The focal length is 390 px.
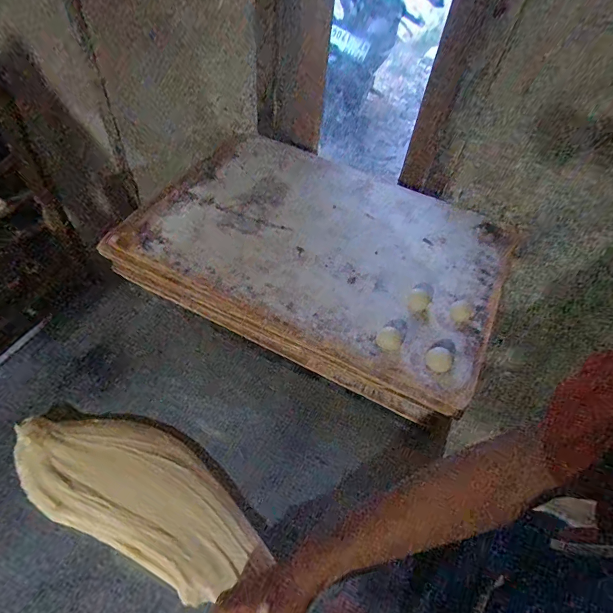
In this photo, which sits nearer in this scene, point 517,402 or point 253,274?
point 517,402

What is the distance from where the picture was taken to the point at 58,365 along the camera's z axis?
1.933 feet

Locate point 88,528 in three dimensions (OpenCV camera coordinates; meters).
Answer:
(-0.244, 0.249, 0.435)

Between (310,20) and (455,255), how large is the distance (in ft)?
1.67

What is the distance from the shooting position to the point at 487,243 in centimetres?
71.0

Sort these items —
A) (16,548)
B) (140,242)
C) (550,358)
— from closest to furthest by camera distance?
(16,548) → (550,358) → (140,242)

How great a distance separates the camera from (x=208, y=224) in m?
0.68

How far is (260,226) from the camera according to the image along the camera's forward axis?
684 millimetres

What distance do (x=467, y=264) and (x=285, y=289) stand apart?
31.8 centimetres

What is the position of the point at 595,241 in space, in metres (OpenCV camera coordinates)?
(0.530, -0.119, 0.712)

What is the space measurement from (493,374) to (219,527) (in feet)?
1.31

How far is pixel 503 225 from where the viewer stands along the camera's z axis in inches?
29.57

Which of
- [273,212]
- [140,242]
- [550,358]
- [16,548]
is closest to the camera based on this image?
[16,548]

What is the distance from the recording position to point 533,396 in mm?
507

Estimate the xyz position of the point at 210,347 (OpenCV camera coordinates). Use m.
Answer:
(-0.151, 0.064, 0.612)

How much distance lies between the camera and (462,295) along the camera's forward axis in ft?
2.04

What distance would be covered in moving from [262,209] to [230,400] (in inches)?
13.74

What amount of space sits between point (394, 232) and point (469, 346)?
0.25 m

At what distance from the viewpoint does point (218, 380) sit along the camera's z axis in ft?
1.91

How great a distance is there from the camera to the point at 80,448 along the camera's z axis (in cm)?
48.4

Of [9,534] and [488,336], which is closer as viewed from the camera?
[9,534]

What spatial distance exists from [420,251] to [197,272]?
1.235 feet

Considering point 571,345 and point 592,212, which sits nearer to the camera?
point 571,345
